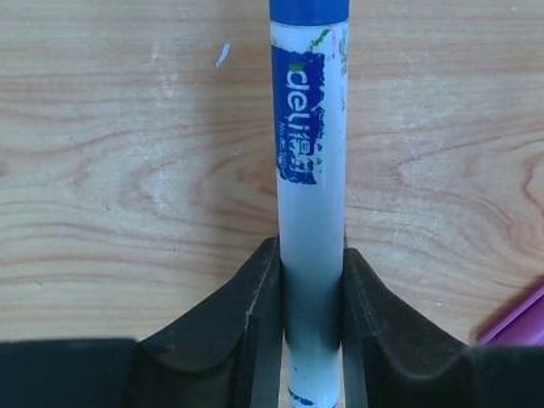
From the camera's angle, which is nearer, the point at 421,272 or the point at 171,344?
the point at 171,344

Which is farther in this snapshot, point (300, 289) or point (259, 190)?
point (259, 190)

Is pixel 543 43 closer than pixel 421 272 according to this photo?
Yes

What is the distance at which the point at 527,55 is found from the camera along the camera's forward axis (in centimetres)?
13.3

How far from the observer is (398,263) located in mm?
155

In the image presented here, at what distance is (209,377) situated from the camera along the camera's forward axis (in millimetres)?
55

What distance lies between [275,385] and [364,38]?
9.0cm

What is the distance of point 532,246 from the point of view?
6.06 inches

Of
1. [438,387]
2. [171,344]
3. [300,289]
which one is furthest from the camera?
[300,289]

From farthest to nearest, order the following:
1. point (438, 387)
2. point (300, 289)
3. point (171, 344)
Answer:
point (300, 289) > point (171, 344) > point (438, 387)

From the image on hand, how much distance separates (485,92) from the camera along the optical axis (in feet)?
0.45

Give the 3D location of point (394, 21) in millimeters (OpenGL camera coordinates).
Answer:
(32, 47, -129)

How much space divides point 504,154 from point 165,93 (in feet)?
0.32

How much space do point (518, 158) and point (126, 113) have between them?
11.1 cm

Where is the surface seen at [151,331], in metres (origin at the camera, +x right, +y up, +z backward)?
(-0.037, -0.039, -0.161)

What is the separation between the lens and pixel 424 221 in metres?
0.15

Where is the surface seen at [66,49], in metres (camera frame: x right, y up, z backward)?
(-0.051, 0.039, -0.131)

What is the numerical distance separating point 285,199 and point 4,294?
98 mm

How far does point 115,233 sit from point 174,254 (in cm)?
1.7

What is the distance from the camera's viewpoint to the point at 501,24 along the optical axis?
130 mm

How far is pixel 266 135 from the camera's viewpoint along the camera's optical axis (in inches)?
5.50

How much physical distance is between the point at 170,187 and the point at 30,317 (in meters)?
0.06

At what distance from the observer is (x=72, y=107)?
13.6 cm
